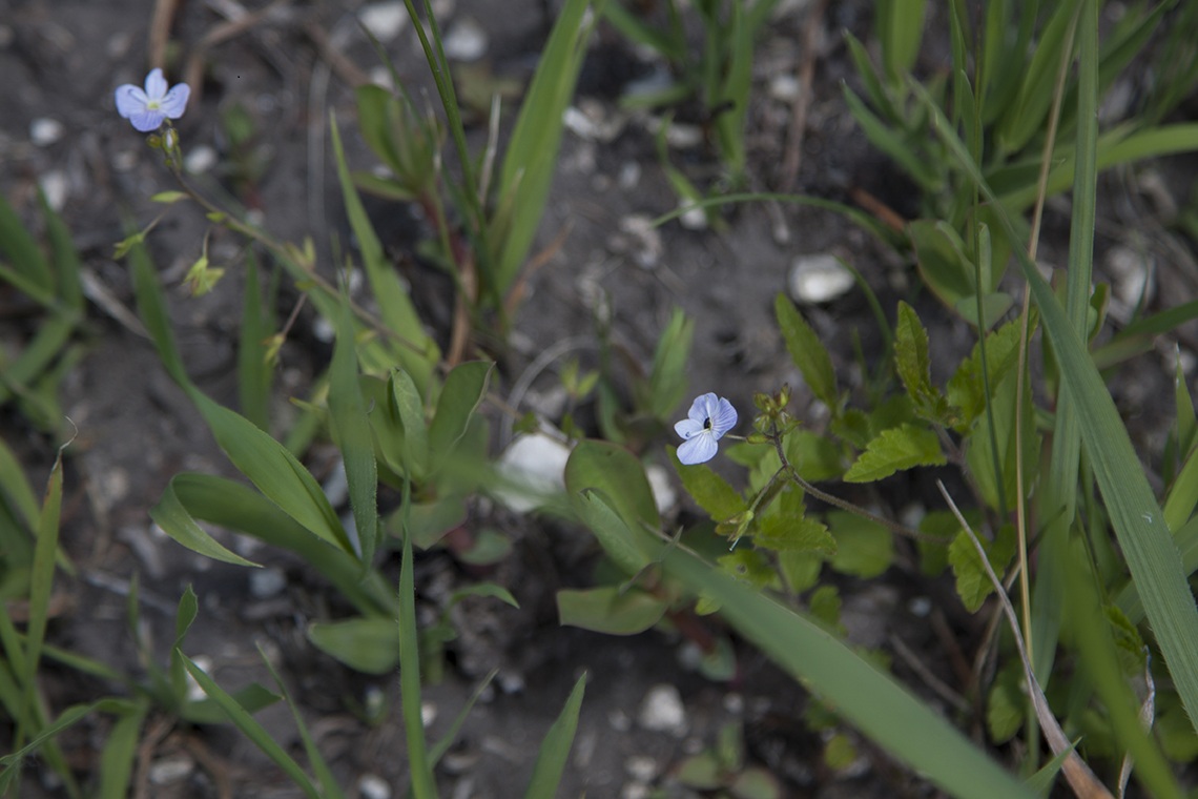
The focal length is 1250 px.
Need the broad green leaf seen at (355, 435)'s length.
[A] 0.035 m [B] 0.018 m
A
How wide is the white stone seen at (532, 471), for grasping purposes, in m?
0.012 m
Compare the depth of the broad green leaf seen at (355, 435) and the narrow grass blade seen at (385, 280); which is closer to the camera?
[A] the broad green leaf [B] the narrow grass blade
A
Tell me how far into the scene the white stone seen at (532, 471) sits, measured from the camera.
[A] 0.134 m [B] 0.215 m
B
how far is the broad green leaf seen at (355, 435) from the pale blue flower seen at (151, 102) in real life
[A] 0.140 m [B] 0.093 m [C] 0.061 m
C
Looking at the picture, what's the actual width of the pale blue flower seen at (151, 102), in m?
0.011 m
What's the distance between the white stone seen at (532, 471) and the narrow grass blade seen at (385, 280)?
[A] 0.029 m [B] 0.058 m [C] 0.020 m [D] 0.041 m
D
